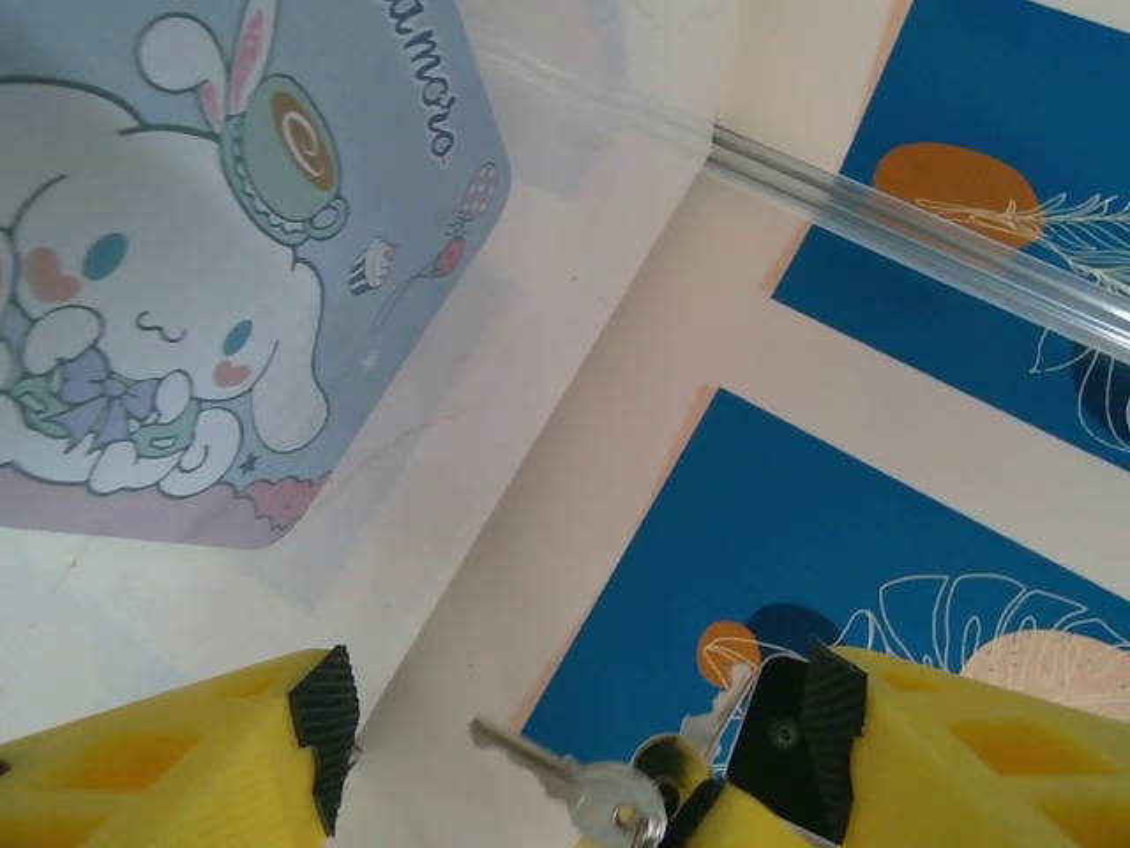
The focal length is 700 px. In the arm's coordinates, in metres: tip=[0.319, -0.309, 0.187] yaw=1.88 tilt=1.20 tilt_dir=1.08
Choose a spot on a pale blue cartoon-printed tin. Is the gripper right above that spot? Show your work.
Pale blue cartoon-printed tin: pixel (177, 265)
Going straight down, the gripper lands at: (82, 384)
Gap right in the image ≈ 0.024 m
Gap up in the image ≈ 0.003 m
Image right, in the arm's axes = (cos(yaw), sin(yaw)) = (cos(1.88), sin(1.88)) = (-0.304, 0.953)
Image up, in the arm's axes = (-sin(yaw), cos(yaw)) = (-0.953, -0.304)
Move = gap right · image right + gap up · image up = 0.024 · (-0.304, 0.953) + 0.003 · (-0.953, -0.304) = (-0.010, 0.022) m
Goal = tip + move = (0.319, -0.309) + (-0.010, 0.022) = (0.309, -0.287) m
Length of the move = √((-0.010)² + 0.022²) = 0.024 m
Lined up (within 0.02 m)? 0.024 ≥ 0.02, so no
